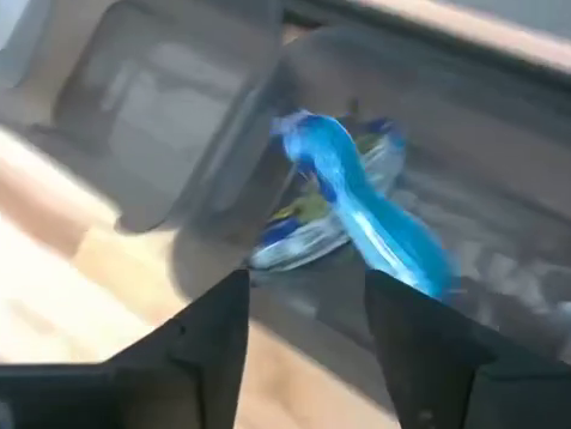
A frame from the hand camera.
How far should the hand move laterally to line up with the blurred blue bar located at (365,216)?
right 3.4 cm

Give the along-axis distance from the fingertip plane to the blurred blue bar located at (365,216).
8.0 cm

